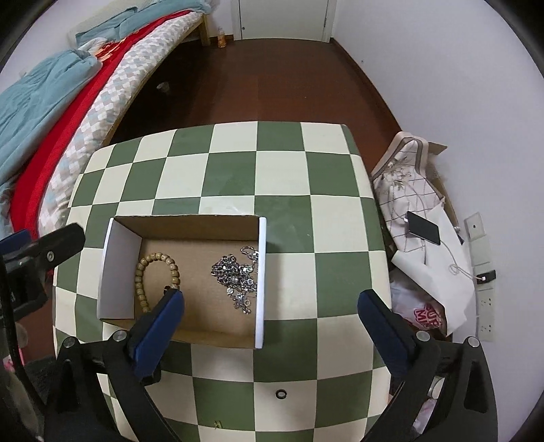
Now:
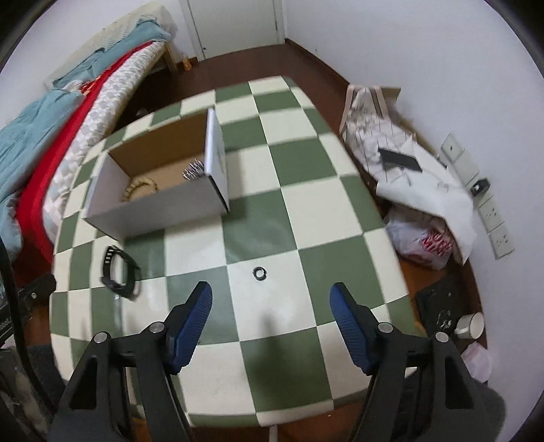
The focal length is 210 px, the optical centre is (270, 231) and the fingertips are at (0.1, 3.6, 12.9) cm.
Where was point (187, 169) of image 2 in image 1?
[219, 268]
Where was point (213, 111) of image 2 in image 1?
[265, 218]
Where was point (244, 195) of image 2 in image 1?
[279, 319]
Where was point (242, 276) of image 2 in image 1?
[266, 395]
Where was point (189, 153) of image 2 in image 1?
[222, 240]
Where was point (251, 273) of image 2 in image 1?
[274, 393]
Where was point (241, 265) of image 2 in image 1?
[267, 385]
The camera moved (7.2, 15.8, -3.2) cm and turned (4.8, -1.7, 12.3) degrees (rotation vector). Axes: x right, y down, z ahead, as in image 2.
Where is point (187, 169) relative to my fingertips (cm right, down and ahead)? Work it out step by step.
Same point in image 1: (219, 268)
Lens distortion: small
Without the rotation = (219, 268) rotated by (-4.8, 1.7, -12.3) degrees = (236, 296)
Parallax in y = 296 - 169 = 127 px
Pixels from centre = 296 - 231 = 65 px
Depth = (focal length × move down - pixels from centre × move ahead) / parallax = (210 × 15.8 - 65 × (-3.2)) / 127 = (3318 - (-208)) / 127 = 3526 / 127 = 27.8 cm
Right of the camera ≈ -12.0 cm
Down from the camera ≈ -8.9 cm
From the fingertips = (right, down, depth) - fingertips = (-12.0, -8.9, 27.8) - (0.1, 3.6, 12.9) = (-12.1, -12.5, 14.9) cm
Between the fingers? no
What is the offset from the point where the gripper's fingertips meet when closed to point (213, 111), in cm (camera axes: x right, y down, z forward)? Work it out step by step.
Same point in image 1: (265, 218)
Lens distortion: too large to triangulate
Estimated depth ≈ 22.1 cm
Right of the camera ≈ -7.1 cm
Down from the camera ≈ -14.8 cm
From the fingertips = (right, down, depth) - fingertips = (-7.1, -14.8, 22.1) - (0.1, 3.6, 12.9) = (-7.2, -18.4, 9.2) cm
Between the fingers? no
